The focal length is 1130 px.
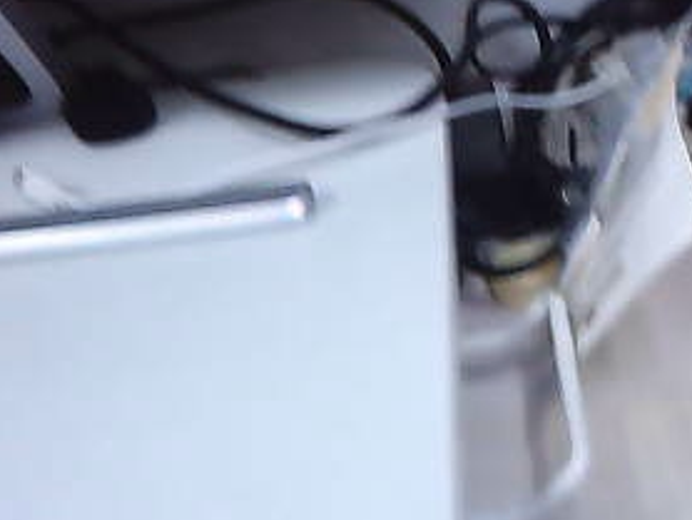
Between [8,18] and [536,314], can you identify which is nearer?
[536,314]

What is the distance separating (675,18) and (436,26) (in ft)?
0.39

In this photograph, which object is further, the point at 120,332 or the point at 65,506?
the point at 120,332

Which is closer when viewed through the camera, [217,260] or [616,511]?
[616,511]

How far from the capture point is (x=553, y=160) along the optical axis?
454 millimetres

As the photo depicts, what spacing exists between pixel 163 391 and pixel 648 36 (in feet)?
0.99

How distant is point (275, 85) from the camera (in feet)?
1.68

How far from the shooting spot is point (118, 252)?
1.320 ft

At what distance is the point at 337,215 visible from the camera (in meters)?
0.39

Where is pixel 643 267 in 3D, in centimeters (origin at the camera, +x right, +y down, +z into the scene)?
(8.3, 0.2, 31.0)

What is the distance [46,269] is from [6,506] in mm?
128

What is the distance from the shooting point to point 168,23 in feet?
1.81

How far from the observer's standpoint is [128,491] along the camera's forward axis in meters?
0.28

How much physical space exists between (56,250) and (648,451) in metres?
0.22

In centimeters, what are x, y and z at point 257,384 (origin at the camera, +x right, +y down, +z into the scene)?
(-2.4, 3.4, 31.3)

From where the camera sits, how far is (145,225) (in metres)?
0.40

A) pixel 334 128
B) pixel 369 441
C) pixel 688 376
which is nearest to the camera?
pixel 369 441

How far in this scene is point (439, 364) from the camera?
0.30 meters

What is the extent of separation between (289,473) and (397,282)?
87 millimetres

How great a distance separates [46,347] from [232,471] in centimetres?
10.0

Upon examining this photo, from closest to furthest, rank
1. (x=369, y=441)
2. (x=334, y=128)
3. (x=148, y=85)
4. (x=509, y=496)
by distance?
1. (x=369, y=441)
2. (x=509, y=496)
3. (x=334, y=128)
4. (x=148, y=85)

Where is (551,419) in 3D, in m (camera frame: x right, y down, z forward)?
(0.065, 0.051, 0.354)

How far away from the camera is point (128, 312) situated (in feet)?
1.19
